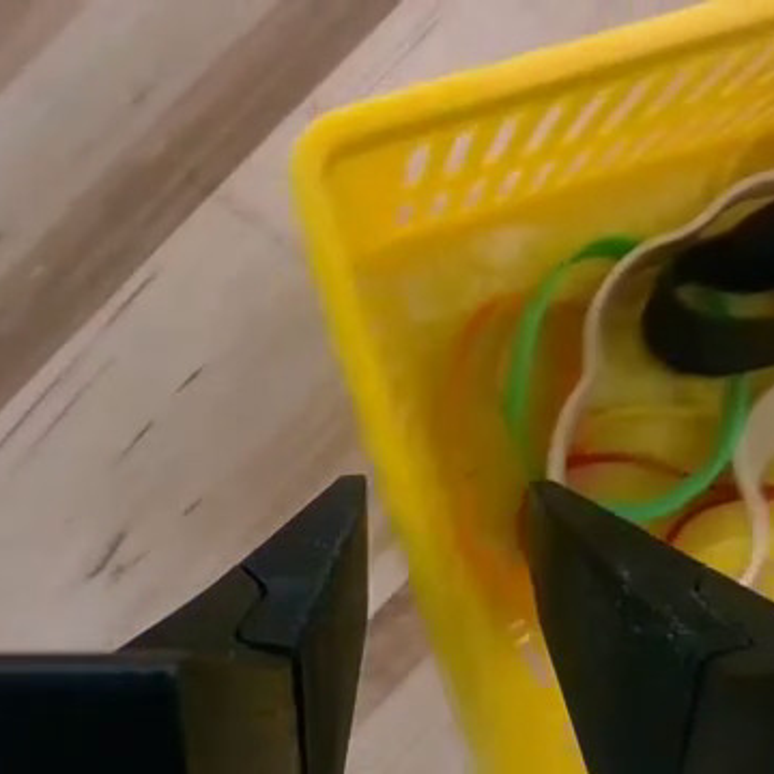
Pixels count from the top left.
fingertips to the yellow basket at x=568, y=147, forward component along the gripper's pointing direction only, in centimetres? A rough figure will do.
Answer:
4 centimetres more.
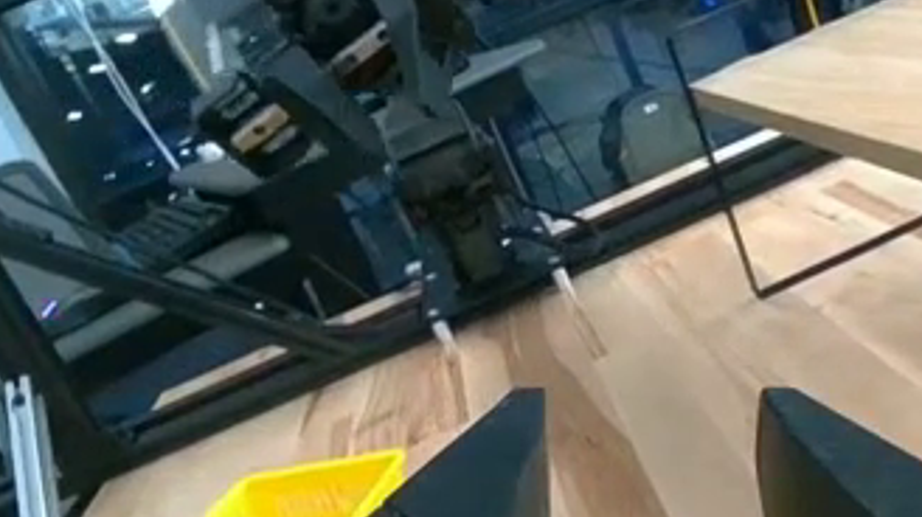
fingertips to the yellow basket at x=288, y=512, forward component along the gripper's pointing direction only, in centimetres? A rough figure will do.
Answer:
31 centimetres more.
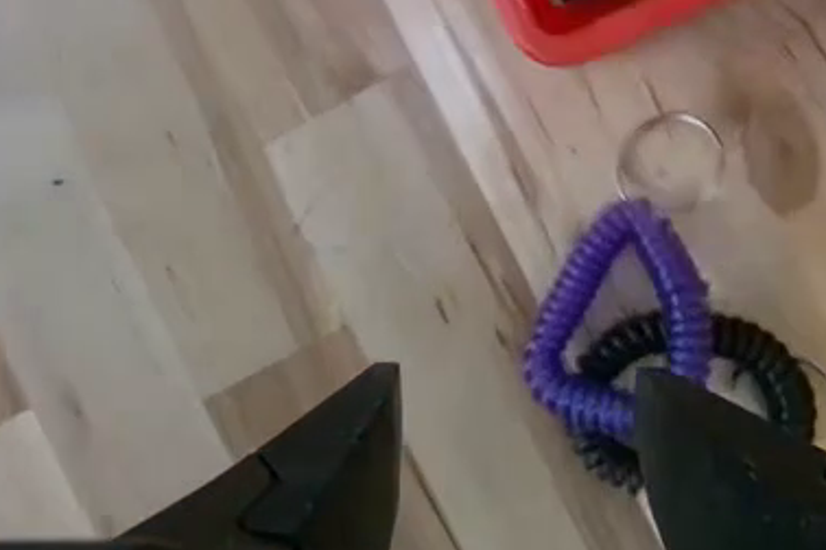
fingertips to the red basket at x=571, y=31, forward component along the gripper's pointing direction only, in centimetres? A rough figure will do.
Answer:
2 centimetres more.
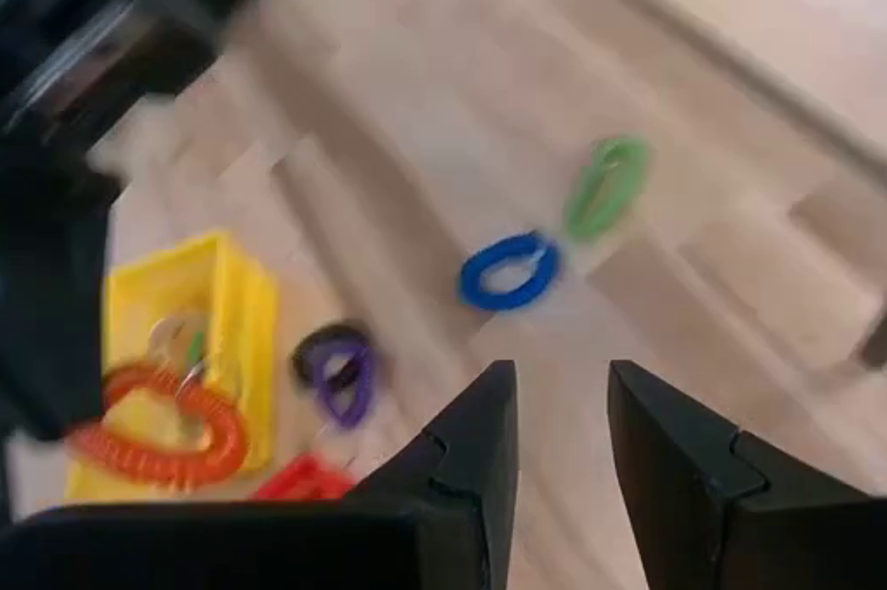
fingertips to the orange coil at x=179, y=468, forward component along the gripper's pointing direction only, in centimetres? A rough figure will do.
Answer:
3 centimetres more.
